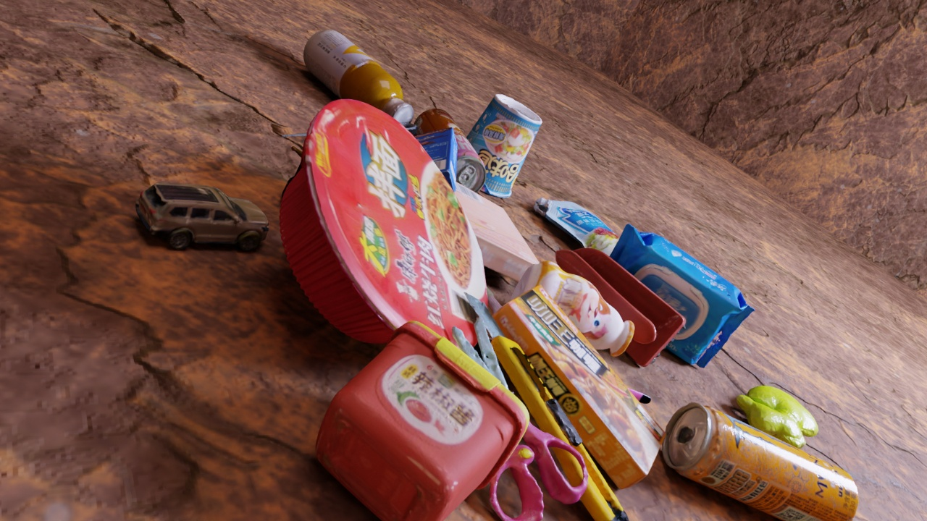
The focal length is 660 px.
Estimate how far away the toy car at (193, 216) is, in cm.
46.9
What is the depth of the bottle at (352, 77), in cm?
87.7
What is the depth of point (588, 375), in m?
0.49
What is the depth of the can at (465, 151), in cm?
82.7
